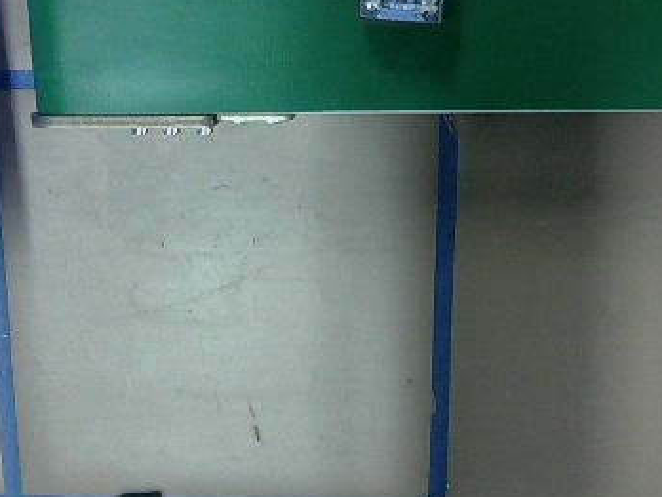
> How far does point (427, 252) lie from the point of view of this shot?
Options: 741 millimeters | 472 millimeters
472 millimeters
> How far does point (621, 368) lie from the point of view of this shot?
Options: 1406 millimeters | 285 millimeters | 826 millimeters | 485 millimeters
485 millimeters
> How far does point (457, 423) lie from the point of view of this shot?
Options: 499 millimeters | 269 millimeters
499 millimeters
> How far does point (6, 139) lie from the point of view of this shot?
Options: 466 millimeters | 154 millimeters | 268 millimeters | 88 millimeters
466 millimeters
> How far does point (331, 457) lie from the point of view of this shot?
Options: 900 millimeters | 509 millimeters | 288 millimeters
509 millimeters
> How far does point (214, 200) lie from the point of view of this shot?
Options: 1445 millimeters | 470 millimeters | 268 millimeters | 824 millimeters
470 millimeters
